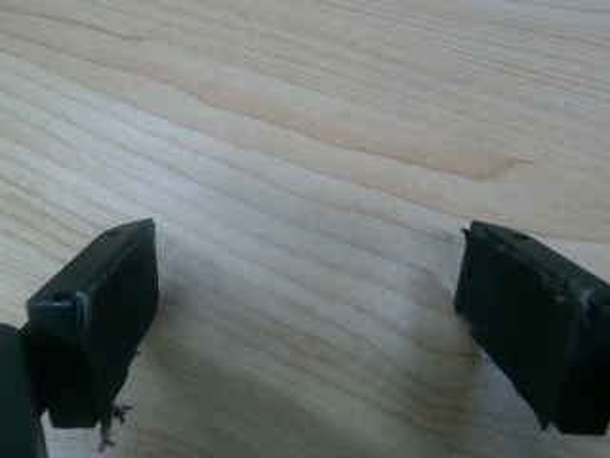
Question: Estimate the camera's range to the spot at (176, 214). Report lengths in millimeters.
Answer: Somewhere near 140 mm.

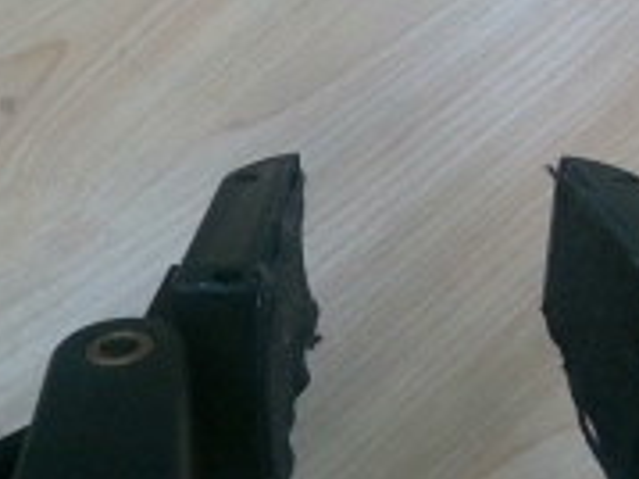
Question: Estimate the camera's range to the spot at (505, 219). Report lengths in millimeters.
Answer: Somewhere near 176 mm.

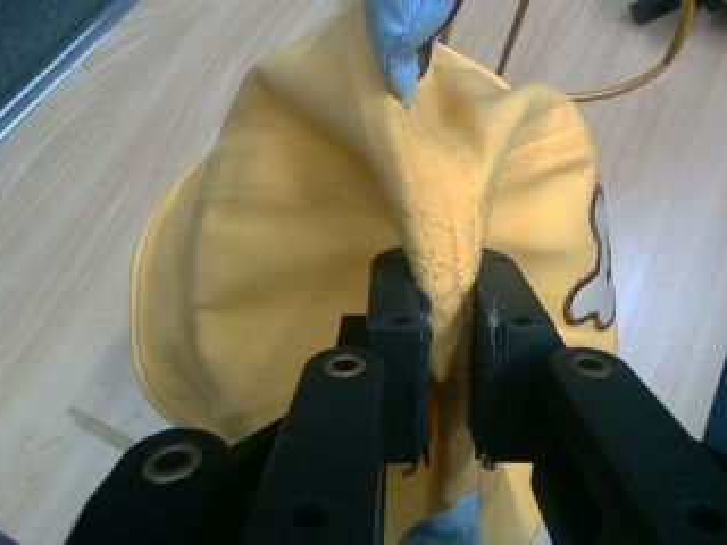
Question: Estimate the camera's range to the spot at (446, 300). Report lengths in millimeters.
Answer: Somewhere near 93 mm.

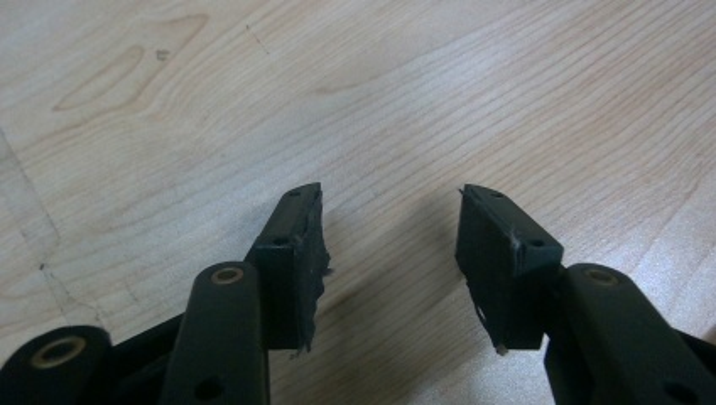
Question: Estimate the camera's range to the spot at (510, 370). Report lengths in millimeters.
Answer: Somewhere near 102 mm.

